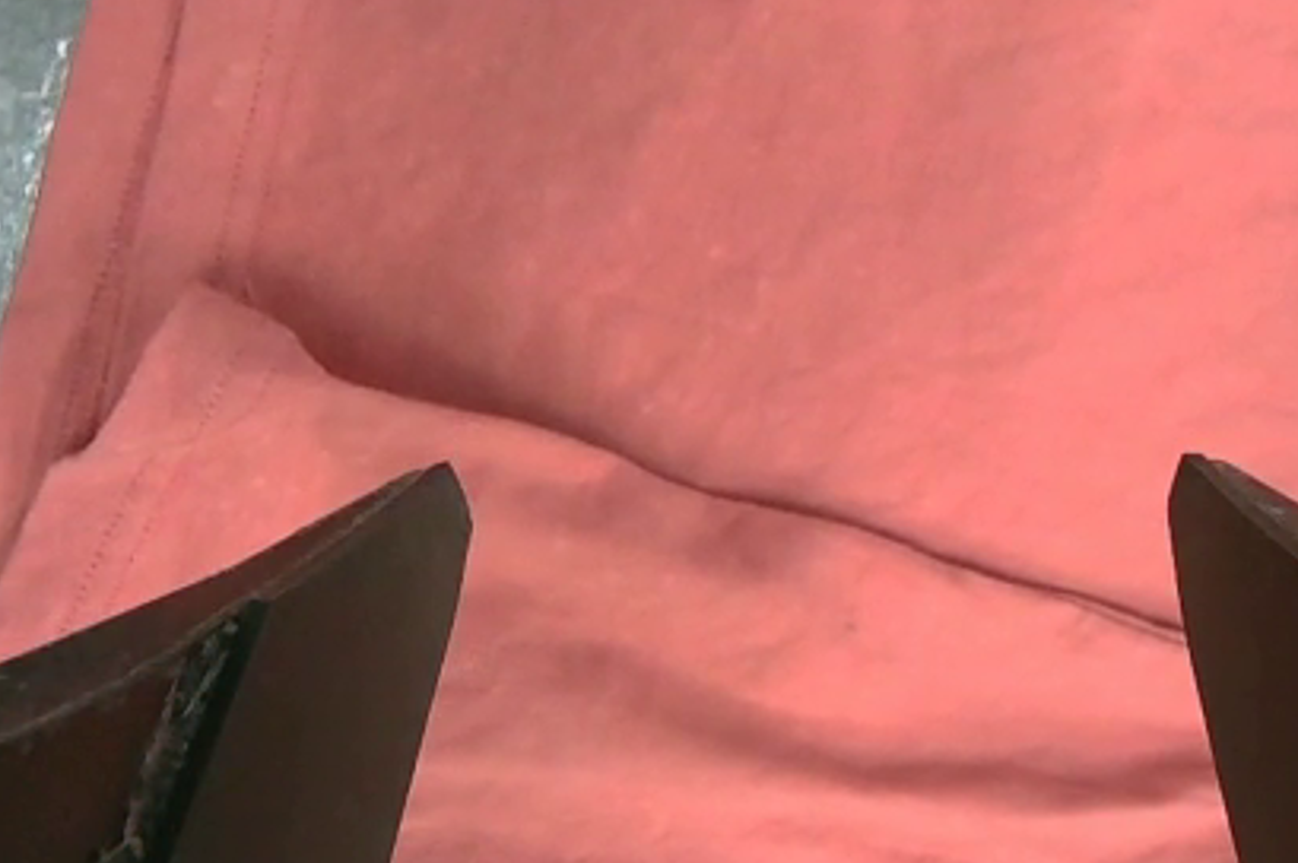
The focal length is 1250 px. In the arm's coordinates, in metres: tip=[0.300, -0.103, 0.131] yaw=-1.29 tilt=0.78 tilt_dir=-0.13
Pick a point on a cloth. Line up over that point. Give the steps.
Cloth: pixel (804, 74)
Where the gripper would land: (610, 335)
Offset right in the picture: about 0.042 m
Offset up in the picture: about 0.053 m
Picture right, in the arm's axes = (cos(yaw), sin(yaw)) = (cos(-1.29), sin(-1.29)) = (0.277, -0.961)
Picture up, in the arm's axes = (-sin(yaw), cos(yaw)) = (0.961, 0.277)
Move = offset right * picture right + offset up * picture up = 0.042 * (0.277, -0.961) + 0.053 * (0.961, 0.277) = (0.063, -0.026) m
Goal = tip + move = (0.300, -0.103) + (0.063, -0.026) = (0.363, -0.129) m
Length of the move = sqrt(0.063^2 + (-0.026)^2) = 0.068 m
Lined up already (within 0.02 m)? 0.068 >= 0.02, so no
